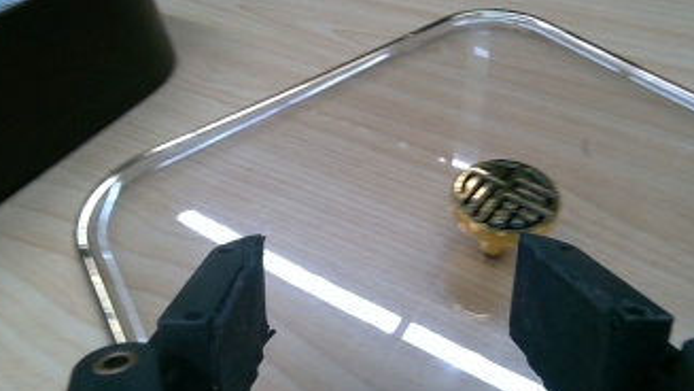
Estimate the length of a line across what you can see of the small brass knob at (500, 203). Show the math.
Physical span ≈ 3.1 cm
Edges: (460, 223), (548, 181)
Span in pixels = √((548 - 460)² + (223 - 181)²) = 98 px
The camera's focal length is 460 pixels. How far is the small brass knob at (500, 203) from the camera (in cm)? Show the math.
Depth = focal length · physical span / span in pixels = 460 · 3.1 / 98 = 14.6 cm
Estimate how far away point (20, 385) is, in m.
0.148
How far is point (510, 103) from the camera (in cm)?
21.7
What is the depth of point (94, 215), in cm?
19.2
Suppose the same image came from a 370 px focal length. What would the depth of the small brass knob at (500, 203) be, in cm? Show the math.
Depth = focal length · physical span / span in pixels = 370 · 3.1 / 98 = 11.7 cm
